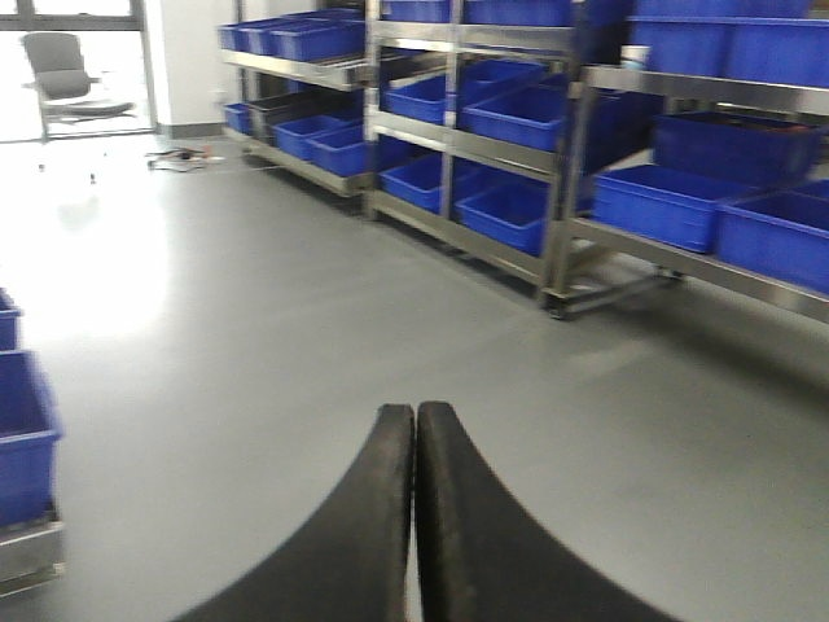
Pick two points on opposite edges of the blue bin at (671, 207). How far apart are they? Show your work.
True size ≈ 40.9 cm
Opposite edges: (596, 190), (716, 217)
Apparent size = √((716 − 596)² + (217 − 190)²) = 123 px
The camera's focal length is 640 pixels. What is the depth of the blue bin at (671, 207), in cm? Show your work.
Distance = focal length × true size / apparent size = 640 × 40.9 / 123 = 212.8 cm
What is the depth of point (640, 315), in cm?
244.5
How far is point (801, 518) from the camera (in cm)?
147.0
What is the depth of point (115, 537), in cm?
136.2
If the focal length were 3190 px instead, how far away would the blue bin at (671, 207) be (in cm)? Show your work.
Distance = focal length × true size / apparent size = 3190 × 40.9 / 123 = 1060.7 cm
